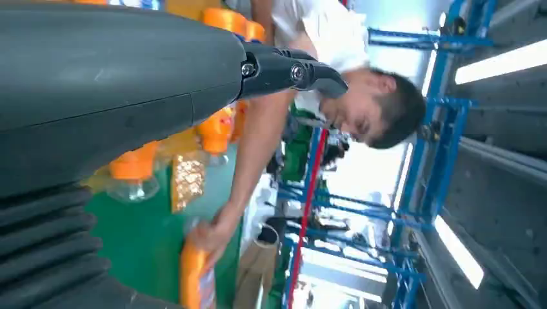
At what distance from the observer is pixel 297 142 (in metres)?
2.609

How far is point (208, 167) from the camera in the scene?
650 mm

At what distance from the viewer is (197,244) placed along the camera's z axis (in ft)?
1.888

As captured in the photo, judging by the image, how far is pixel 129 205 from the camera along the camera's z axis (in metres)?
0.428

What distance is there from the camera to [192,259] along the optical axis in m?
0.577
